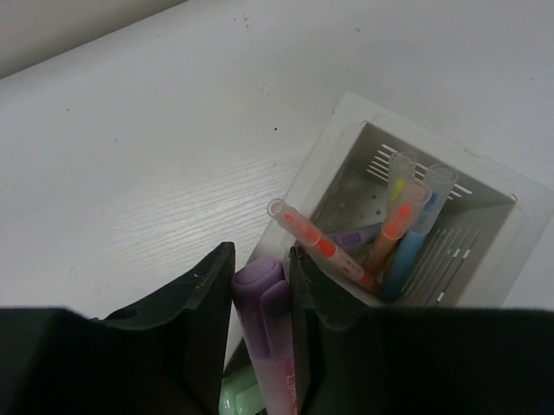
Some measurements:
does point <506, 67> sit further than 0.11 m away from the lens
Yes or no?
yes
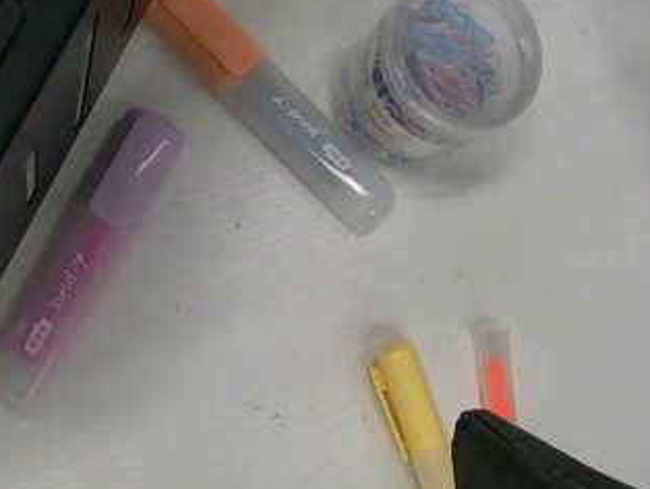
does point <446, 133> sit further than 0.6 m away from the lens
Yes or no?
no
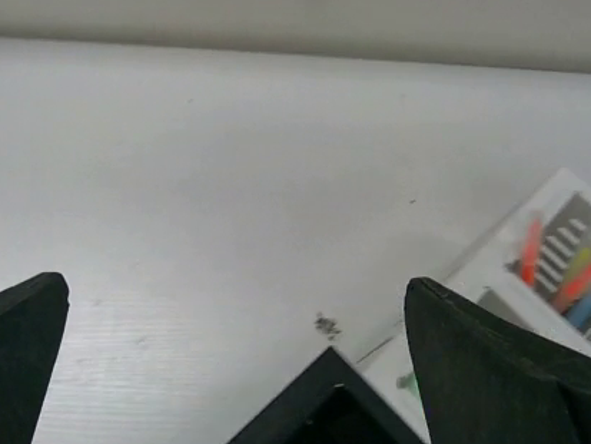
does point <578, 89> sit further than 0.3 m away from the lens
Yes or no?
yes
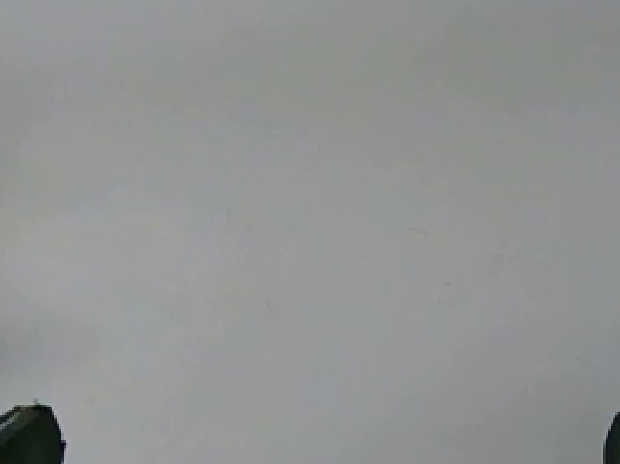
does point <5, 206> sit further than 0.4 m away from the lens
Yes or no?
yes
